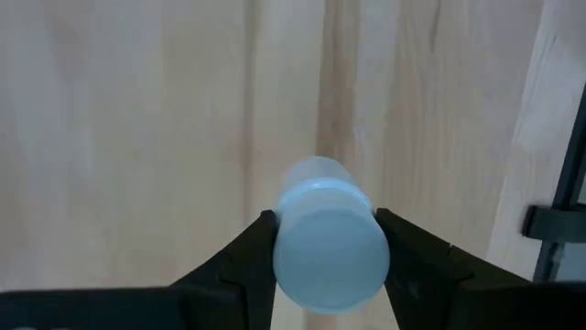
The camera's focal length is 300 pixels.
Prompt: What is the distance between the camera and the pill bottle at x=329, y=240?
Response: 8.3 cm or so.

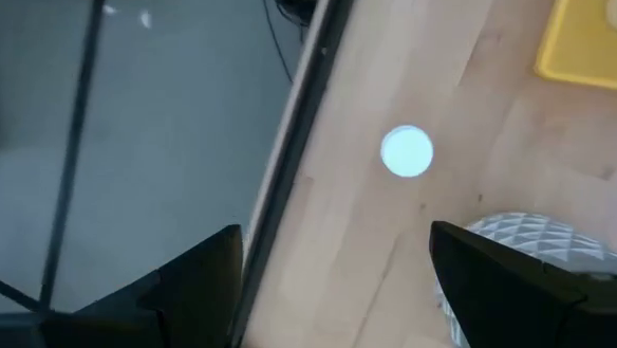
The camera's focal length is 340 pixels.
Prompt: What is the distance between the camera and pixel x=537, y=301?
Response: 6.5 cm or so.

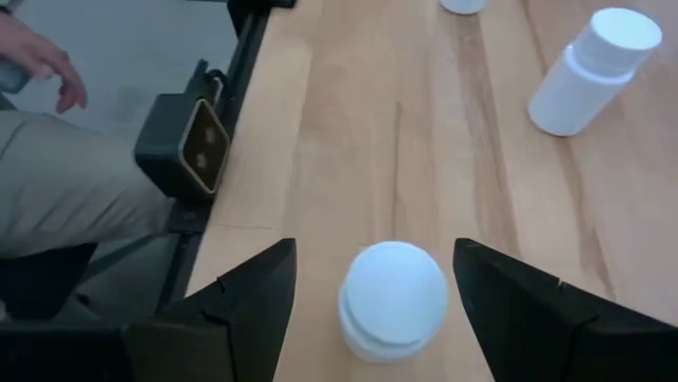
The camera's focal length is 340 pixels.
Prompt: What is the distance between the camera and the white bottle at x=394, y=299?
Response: 11.8 cm or so.

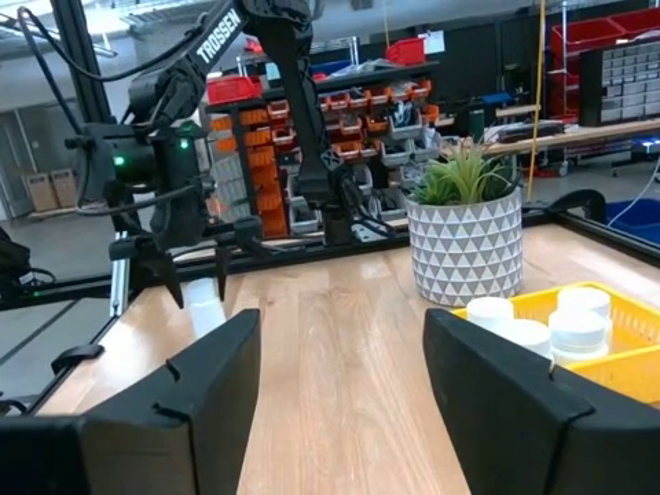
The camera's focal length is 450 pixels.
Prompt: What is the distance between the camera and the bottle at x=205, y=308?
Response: 53.4 cm or so.

